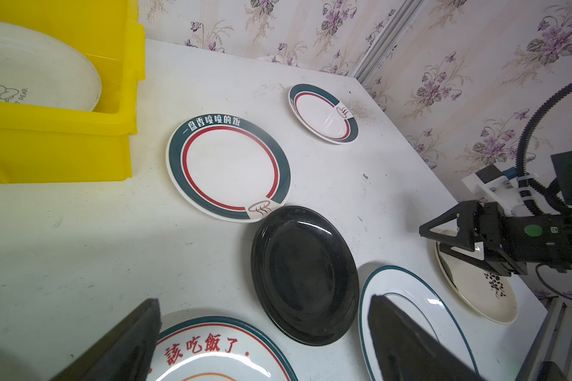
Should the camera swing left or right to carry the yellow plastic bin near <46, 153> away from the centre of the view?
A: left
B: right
B: right
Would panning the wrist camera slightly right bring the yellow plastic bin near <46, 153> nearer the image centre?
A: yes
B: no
B: no
